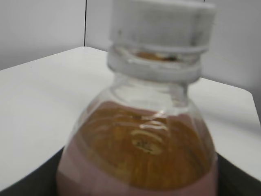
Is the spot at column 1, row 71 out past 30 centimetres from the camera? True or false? True
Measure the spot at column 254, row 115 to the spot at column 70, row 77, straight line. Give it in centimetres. 42.9 centimetres
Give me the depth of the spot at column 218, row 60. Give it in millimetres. 583 millimetres
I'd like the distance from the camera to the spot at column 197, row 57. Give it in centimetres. 59.9 centimetres
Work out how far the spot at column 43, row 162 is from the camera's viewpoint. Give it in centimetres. 25.7 centimetres
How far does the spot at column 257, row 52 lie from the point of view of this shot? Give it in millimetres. 537 millimetres
